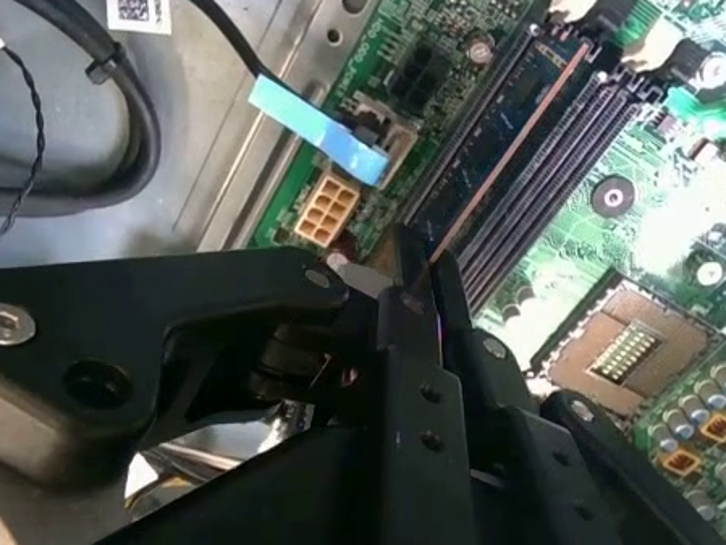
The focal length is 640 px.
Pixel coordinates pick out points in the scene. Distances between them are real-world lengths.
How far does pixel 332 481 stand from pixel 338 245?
0.102m

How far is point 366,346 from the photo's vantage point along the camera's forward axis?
10.9 cm

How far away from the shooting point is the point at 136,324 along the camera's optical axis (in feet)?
0.266

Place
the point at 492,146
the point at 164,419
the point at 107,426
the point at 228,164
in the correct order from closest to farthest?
the point at 107,426, the point at 164,419, the point at 492,146, the point at 228,164

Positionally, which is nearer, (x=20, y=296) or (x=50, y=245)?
(x=20, y=296)

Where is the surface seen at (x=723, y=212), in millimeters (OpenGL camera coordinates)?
(101, 17, -174)

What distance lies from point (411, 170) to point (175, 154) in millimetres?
70

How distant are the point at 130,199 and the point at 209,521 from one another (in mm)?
148

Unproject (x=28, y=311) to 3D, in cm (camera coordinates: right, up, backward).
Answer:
(-3.8, -0.4, -7.5)

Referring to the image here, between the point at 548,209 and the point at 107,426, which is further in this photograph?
the point at 548,209

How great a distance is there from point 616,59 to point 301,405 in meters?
0.107

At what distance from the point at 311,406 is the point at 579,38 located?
0.331 feet

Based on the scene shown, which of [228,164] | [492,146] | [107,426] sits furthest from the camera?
[228,164]

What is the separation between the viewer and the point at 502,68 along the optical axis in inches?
6.02

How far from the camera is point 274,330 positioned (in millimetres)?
103

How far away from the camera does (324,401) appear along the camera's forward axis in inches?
4.34

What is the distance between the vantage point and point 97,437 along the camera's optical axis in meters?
0.066

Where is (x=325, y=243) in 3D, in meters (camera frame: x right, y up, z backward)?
(-0.010, 0.008, -0.171)

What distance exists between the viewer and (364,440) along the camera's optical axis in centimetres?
8.5

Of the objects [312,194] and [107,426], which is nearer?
[107,426]

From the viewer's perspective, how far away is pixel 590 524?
77 millimetres

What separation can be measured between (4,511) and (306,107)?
4.24 inches

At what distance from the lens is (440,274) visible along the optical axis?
0.143 metres
